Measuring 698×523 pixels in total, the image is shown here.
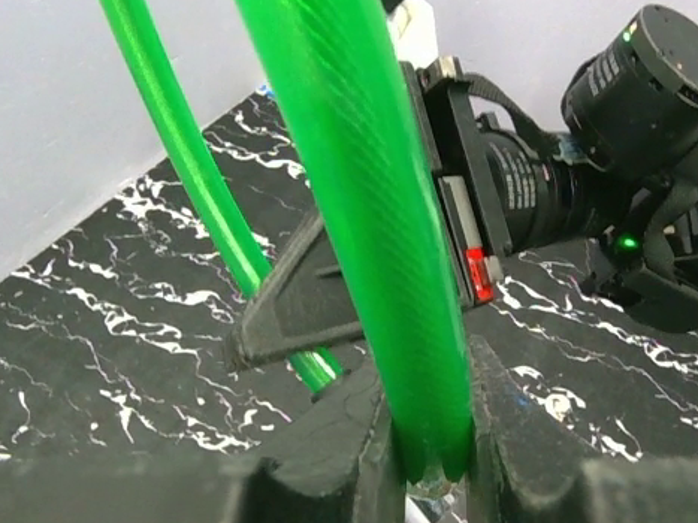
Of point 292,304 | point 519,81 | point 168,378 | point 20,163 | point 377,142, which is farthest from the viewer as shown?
point 519,81

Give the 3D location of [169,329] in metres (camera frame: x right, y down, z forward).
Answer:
(-0.174, 0.068, 0.673)

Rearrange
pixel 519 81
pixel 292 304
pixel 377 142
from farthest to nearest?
pixel 519 81, pixel 292 304, pixel 377 142

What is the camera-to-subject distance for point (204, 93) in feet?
2.82

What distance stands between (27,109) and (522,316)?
0.53 metres

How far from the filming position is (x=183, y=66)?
807 mm

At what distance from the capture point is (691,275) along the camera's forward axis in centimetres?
28.8

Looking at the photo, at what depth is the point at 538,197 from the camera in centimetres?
26.8

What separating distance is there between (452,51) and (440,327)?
72.3cm

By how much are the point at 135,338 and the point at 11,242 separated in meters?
0.17

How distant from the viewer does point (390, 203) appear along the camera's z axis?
72mm

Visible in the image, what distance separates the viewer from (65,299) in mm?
696

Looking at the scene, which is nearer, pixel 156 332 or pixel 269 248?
pixel 156 332

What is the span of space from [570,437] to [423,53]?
22.0cm

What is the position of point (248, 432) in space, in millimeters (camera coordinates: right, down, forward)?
(-87, 154, 600)

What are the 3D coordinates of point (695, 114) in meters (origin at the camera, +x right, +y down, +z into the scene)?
(0.137, -0.059, 0.239)

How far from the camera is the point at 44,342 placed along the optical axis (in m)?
0.66

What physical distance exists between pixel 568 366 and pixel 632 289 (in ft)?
1.22

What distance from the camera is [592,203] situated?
0.28m

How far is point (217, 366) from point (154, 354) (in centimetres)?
6.1

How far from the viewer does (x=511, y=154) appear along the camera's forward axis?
26.6 centimetres

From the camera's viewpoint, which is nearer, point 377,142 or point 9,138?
point 377,142

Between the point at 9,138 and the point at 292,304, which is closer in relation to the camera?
the point at 292,304
